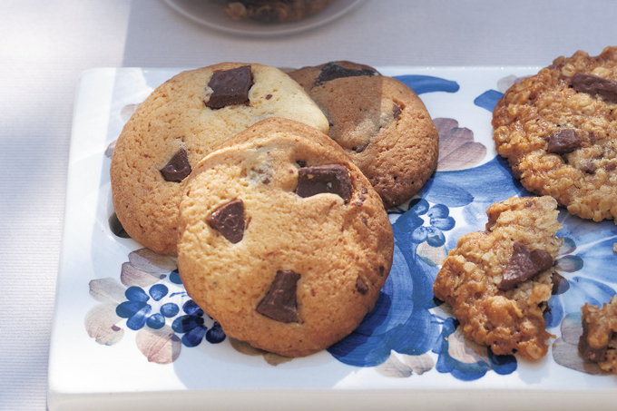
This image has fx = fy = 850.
**Question:** Determine whether the chocolate chip cookie at (283, 239) is wider than 0.1 metres.
**Answer:** no

**Question:** Guess the length of the chocolate chunk at (339, 73). Answer in meters. Reply in plain English.
**Answer:** 0.022 metres or so.

**Question:** If I'm looking through this camera, how far away is the chocolate chunk at (339, 73)? Answer in meters. Reply in plain English.
**Answer:** Estimated at 0.301 metres.

**Question:** Camera distance of the chocolate chip cookie at (283, 239)? Answer in meters. Reply in plain English.
**Answer:** The camera is 0.241 metres from the chocolate chip cookie at (283, 239).

**Question:** What would you say the width of the stack of cookies is? Answer in meters. Reply in plain English.
**Answer:** My estimate is 0.089 metres.

